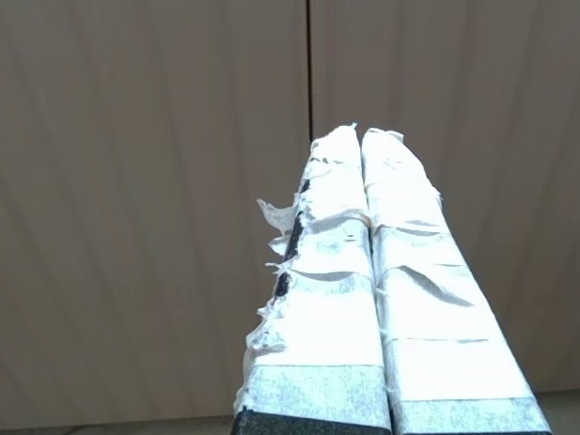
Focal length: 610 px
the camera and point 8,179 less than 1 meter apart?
Yes
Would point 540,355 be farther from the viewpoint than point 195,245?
Yes
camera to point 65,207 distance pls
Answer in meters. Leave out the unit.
0.486
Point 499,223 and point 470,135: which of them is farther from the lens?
point 499,223
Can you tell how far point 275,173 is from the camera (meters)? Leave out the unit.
0.470
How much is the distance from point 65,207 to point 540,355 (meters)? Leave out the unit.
0.533
